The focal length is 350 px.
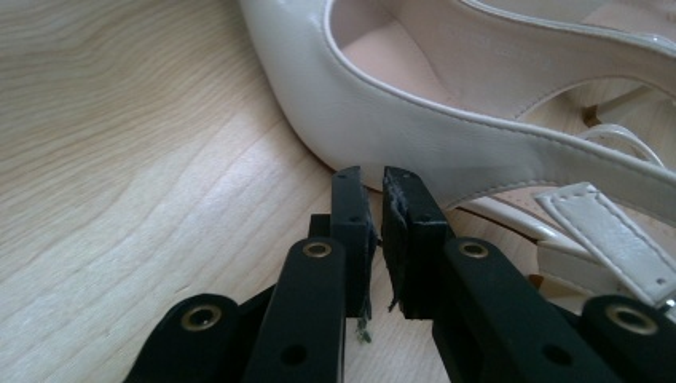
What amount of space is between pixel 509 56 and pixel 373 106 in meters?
0.068

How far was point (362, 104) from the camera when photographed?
9.6cm

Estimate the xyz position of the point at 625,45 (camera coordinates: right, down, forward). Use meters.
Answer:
(0.082, -0.042, 0.098)

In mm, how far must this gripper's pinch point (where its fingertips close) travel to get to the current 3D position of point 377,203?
12

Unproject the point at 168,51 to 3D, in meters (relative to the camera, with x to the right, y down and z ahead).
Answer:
(-0.062, -0.051, 0.125)

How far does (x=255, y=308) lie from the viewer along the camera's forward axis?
64 millimetres

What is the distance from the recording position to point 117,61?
0.117 meters

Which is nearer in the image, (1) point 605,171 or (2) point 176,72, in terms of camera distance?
(1) point 605,171

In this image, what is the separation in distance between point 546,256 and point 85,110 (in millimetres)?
139

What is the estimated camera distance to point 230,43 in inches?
5.33

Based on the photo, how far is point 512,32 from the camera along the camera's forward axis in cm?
12.1

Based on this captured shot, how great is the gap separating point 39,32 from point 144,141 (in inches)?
1.91

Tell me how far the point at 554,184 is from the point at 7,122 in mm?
147

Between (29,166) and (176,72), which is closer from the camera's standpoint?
(29,166)

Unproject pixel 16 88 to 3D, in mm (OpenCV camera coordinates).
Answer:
(-96, -31, 103)

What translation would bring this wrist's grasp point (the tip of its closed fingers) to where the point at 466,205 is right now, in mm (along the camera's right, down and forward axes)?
(25, 2, -18)

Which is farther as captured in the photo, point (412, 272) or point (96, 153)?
point (96, 153)

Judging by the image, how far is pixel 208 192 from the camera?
0.369ft

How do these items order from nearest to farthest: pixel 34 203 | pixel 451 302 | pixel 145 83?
pixel 451 302, pixel 34 203, pixel 145 83

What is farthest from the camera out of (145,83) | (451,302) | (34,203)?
(145,83)

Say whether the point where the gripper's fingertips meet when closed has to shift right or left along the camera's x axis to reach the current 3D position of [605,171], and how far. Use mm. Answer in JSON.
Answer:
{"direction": "right", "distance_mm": 45}

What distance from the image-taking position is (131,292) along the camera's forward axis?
95 millimetres

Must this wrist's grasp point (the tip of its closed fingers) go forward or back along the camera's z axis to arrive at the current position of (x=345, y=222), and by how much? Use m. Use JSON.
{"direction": "back", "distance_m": 0.036}

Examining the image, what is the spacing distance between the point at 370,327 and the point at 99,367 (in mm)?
77

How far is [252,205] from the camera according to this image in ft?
0.382

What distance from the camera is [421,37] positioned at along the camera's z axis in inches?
5.87
